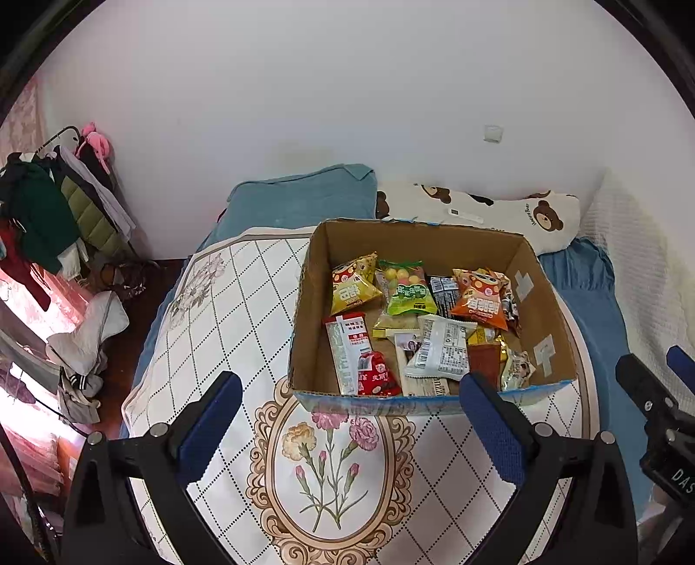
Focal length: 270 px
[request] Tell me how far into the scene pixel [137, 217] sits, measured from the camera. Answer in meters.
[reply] Its depth is about 1.352 m.
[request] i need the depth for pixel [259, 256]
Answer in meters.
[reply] Looks like 0.470 m.
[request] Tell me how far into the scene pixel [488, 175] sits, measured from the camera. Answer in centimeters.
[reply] Pixel [488, 175] sits about 100.3 cm away.
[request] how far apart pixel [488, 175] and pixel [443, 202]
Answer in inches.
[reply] Around 10.5 in, point to point.
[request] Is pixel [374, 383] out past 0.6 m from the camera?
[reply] No
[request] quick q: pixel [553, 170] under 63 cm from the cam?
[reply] No
